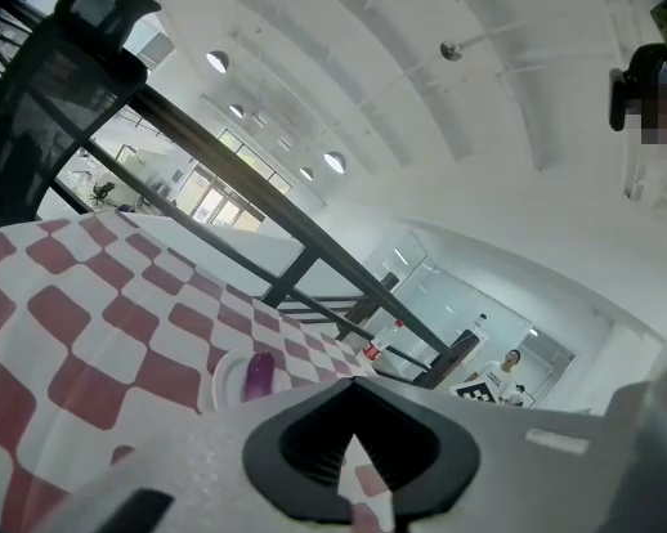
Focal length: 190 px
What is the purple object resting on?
A white plate
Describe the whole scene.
A tilted, wide-angle view shows a table with a patterned cloth and a few items on it, with a dark gripper at the bottom edge. Behind the table are dark railings, a chair and a bright white room with hanging lamps. A person in a light top is in the background near a glass partition.
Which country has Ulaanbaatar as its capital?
Mongolia
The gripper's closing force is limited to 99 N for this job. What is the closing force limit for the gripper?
99 N
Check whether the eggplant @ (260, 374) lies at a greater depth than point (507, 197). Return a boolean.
False
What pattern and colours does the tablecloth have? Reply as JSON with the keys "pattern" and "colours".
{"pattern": "checkered", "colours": ["red", "white"]}
